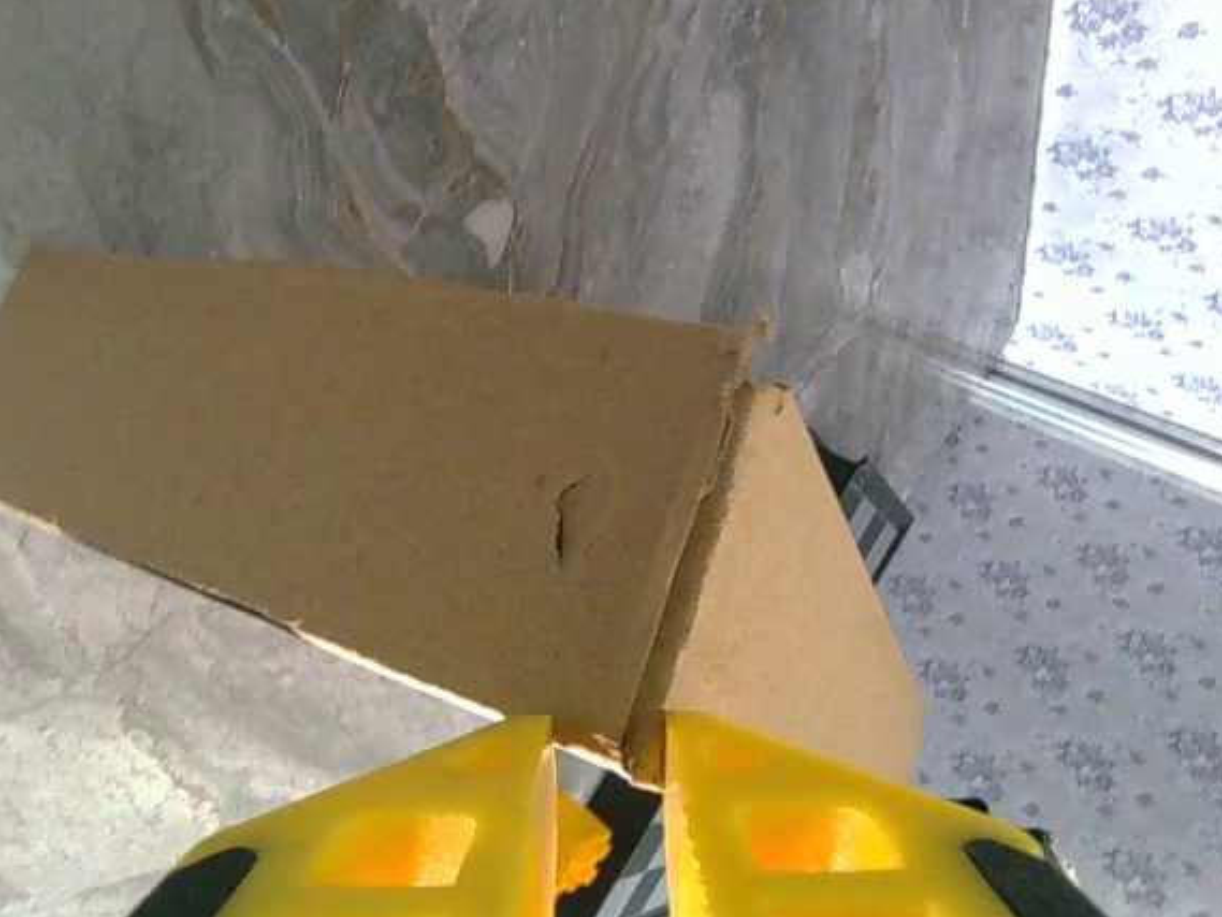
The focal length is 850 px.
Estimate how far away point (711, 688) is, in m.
0.10
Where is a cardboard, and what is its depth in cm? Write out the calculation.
Pixel: (525, 503)
Edge pixels: (394, 672), (549, 302)
Apparent span = √((549 - 394)² + (672 - 302)²) = 401 px
Actual span ≈ 5.0 cm
Depth = focal length × actual span / apparent span = 850 × 5.0 / 401 = 10.6 cm
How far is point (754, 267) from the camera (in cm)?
39.7
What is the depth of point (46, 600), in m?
0.21
